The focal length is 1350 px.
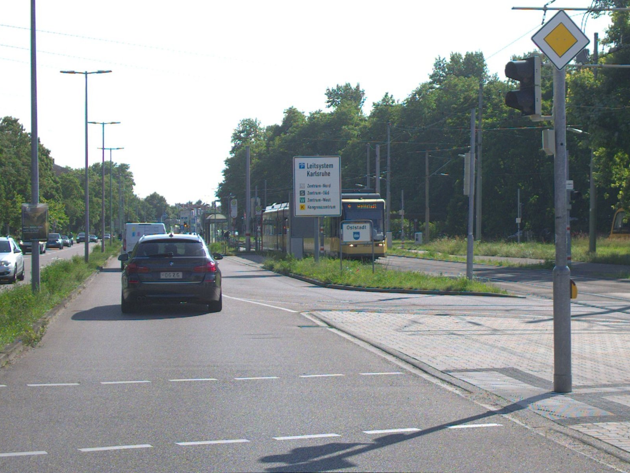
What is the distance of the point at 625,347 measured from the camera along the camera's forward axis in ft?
58.2

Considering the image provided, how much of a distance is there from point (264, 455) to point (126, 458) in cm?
91

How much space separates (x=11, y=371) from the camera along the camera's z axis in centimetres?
1406

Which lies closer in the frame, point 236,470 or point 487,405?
point 236,470

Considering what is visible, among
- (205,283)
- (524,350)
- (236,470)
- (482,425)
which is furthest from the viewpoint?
(205,283)

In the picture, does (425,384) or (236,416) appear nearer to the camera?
(236,416)

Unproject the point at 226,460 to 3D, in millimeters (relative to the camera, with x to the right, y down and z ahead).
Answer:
(-572, 1439, 8734)

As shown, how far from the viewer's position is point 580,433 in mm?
9960

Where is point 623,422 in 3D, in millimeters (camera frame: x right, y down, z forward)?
(2426, 1447, 10583)

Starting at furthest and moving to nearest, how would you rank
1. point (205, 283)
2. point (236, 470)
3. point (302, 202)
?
1. point (302, 202)
2. point (205, 283)
3. point (236, 470)

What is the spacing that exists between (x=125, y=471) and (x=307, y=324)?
44.5ft

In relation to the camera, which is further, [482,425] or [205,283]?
[205,283]

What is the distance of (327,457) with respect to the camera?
8822 mm

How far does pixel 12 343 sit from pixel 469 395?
574 cm

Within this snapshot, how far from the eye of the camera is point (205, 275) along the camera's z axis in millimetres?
23820

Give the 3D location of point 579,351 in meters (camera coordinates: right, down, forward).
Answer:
(3.37, 1.45, 17.17)

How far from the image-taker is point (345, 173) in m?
53.9

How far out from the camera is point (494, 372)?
14.4m

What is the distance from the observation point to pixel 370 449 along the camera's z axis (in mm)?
9264

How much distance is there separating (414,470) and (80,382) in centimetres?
544

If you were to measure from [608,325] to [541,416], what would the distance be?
11353mm

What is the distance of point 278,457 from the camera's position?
8855 millimetres

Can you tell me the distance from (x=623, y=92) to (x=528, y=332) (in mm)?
44048
